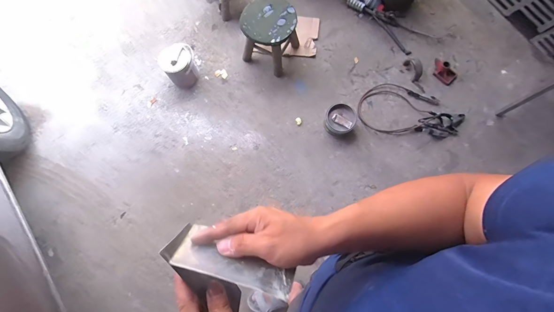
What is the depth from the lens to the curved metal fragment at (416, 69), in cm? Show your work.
Opposite edges: (407, 58), (418, 81)
Physical size parallel to the image plane ≈ 13.3 cm
Apparent size = √((418 − 407)² + (81 − 58)²) = 25 px
Focal length ≈ 270 px
Distance = focal length × physical size / apparent size = 270 × 13.3 / 25 = 143.6 cm
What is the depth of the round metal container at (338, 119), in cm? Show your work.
Opposite edges: (324, 119), (357, 119)
Physical size parallel to the image plane ≈ 16.7 cm
Apparent size = 357 − 324 = 33 px
Distance = focal length × physical size / apparent size = 270 × 16.7 / 33 = 136.6 cm
